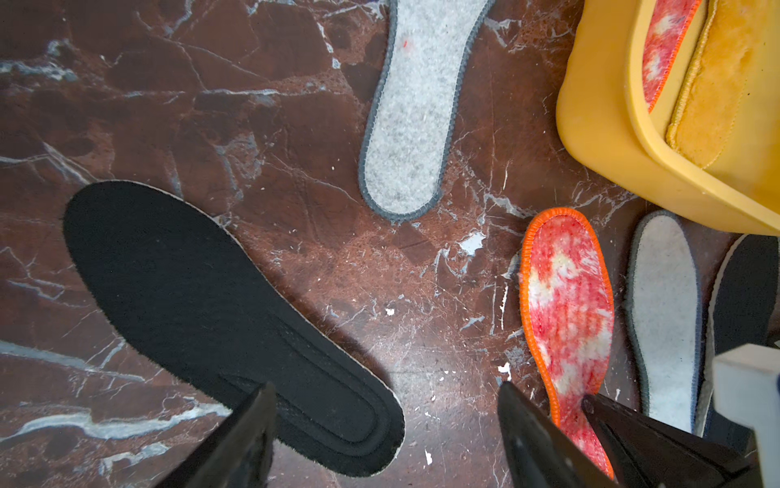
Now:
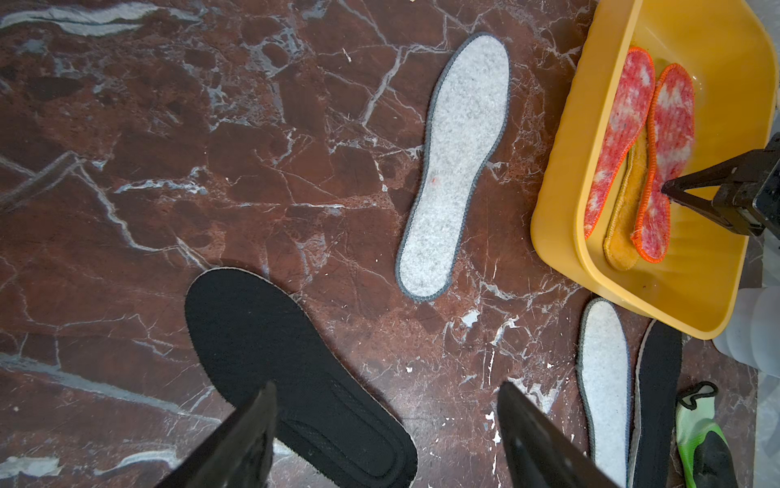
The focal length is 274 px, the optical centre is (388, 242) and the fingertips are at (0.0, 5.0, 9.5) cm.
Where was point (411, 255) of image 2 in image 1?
[380, 157]
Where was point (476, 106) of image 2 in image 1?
out of view
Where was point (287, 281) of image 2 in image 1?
[209, 199]
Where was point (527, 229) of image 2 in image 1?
[551, 118]
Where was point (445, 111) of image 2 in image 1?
out of view
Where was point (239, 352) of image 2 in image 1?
[151, 293]
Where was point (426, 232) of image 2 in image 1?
[400, 122]
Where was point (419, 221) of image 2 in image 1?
[388, 107]
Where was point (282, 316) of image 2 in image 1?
[203, 245]
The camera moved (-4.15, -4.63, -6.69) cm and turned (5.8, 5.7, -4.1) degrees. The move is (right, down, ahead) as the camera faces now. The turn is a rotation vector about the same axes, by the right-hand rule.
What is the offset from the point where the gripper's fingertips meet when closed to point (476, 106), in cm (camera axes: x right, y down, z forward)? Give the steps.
In image 1: out of view, so can't triangulate
Depth ~ 27.4 cm
Right of the camera ~ 8.8 cm
Down from the camera ~ -12.8 cm
Offset = (right, down, depth) - fingertips = (8.8, -12.8, 27.4) - (0.0, 5.0, 9.5) = (8.8, -17.8, 17.9) cm
Is that point where the fingertips would close? no
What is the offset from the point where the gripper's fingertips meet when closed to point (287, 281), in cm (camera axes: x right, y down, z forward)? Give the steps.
In image 1: (209, 199)
Lens distortion: small
Without the rotation = (209, 199) rotated by (-5.8, -5.7, 4.1) degrees = (173, 211)
Shift in x = 173 - 287 = -114 px
Pixels from centre = 173 - 388 = -215 px
Depth = (focal length * move right - pixels from centre * move ahead) / shift = (274 * (-4.15) - (-215) * (-6.69)) / (-114) = (-1137.1 - 1438.35) / (-114) = -2575.45 / (-114) = 22.6 cm
Right of the camera ~ -8.3 cm
Down from the camera ~ 3.0 cm
Offset = (right, down, depth) - fingertips = (-8.3, 3.0, 22.6) - (0.0, 5.0, 9.5) = (-8.3, -2.0, 13.1) cm
Is that point where the fingertips would close? no
